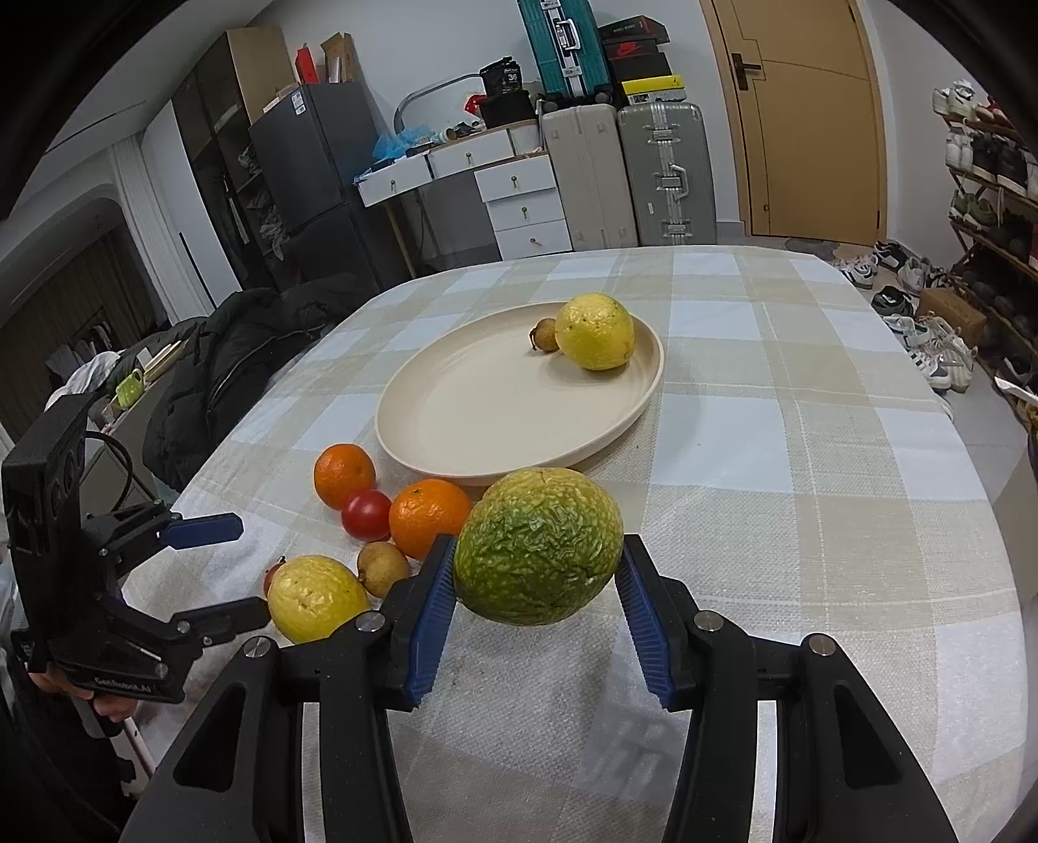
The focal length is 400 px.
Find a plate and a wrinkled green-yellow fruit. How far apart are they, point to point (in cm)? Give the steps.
Plate: at (477, 408), depth: about 28.7 cm
Wrinkled green-yellow fruit: at (542, 543), depth: about 10.0 cm
Offset across the image: about 6.9 cm
Depth offset = 28.7 - 10.0 = 18.7 cm
Total distance = sqrt(offset across the image^2 + depth offset^2) = sqrt(6.9^2 + 18.7^2) = 19.9 cm
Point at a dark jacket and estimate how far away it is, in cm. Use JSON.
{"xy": [228, 361], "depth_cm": 66.3}
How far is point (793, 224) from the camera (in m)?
1.994
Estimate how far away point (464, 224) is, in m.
2.511
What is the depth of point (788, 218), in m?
1.978
